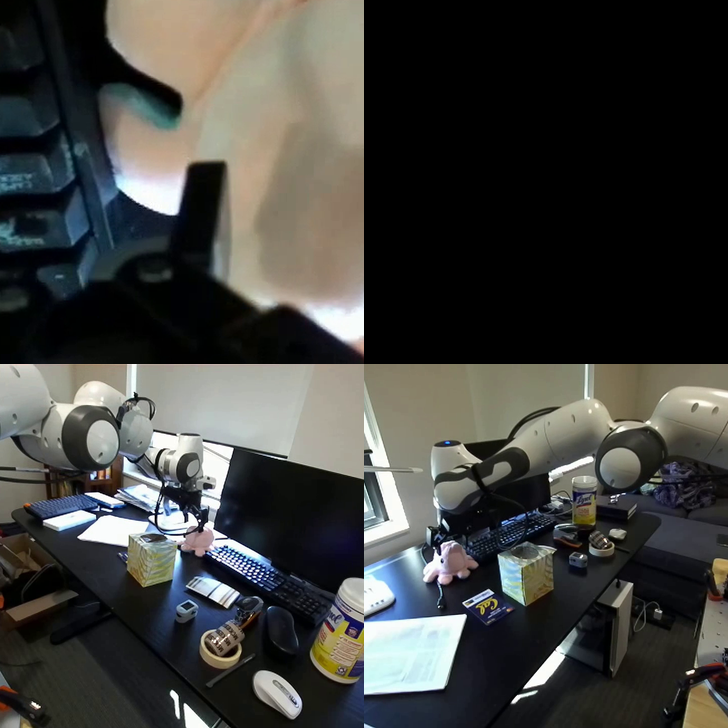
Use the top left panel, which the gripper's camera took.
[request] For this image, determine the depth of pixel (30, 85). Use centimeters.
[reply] 22.3 cm.
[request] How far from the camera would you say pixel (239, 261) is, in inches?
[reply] 7.6 in.
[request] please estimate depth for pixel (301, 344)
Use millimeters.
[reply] 94 mm.
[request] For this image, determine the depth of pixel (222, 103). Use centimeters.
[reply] 20.6 cm.
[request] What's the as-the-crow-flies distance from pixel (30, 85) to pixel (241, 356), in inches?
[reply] 5.7 in.
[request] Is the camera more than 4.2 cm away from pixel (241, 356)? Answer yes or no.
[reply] Yes.
